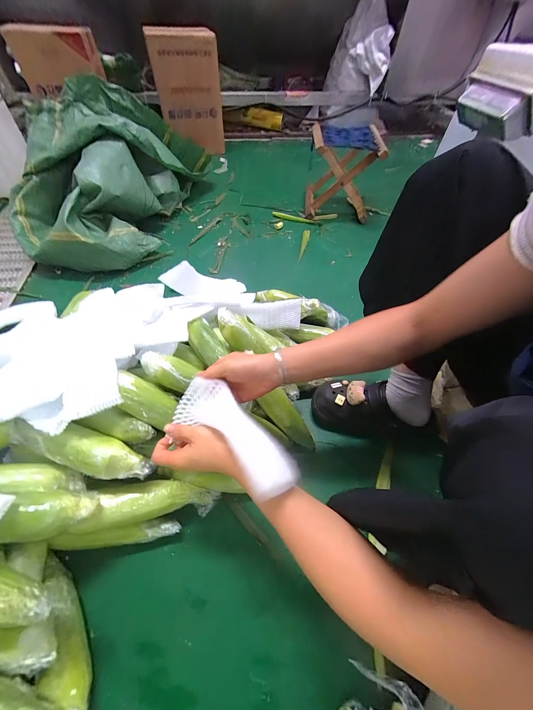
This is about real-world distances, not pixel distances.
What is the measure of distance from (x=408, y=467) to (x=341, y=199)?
1.098 metres

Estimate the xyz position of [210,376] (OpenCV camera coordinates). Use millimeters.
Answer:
(-84, 32, 377)

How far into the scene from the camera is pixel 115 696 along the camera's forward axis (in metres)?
0.345

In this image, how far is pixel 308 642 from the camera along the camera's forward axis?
372 millimetres

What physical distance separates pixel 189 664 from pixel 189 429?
0.354 m

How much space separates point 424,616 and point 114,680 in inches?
18.22

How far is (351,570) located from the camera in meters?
0.228

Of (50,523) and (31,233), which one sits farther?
(31,233)

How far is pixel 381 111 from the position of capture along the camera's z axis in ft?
5.192

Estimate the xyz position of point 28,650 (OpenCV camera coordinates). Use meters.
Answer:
(-0.287, 0.357, 0.299)

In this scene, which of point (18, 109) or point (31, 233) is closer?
point (31, 233)

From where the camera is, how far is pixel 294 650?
0.370m

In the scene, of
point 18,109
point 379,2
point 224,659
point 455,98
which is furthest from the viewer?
point 455,98

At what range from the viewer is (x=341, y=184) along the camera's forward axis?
3.211 feet

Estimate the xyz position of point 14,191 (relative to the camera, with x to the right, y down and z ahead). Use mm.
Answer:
(-832, -541, 820)

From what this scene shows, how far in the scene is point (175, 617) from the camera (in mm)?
393

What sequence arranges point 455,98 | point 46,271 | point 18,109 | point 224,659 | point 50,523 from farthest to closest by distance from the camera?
point 455,98
point 18,109
point 46,271
point 224,659
point 50,523

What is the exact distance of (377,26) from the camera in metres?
1.242

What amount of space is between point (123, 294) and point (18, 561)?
0.479m

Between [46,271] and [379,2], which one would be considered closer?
[46,271]

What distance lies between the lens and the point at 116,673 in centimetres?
36.0

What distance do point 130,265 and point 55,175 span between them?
1.483 ft

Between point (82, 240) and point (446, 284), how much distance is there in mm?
915
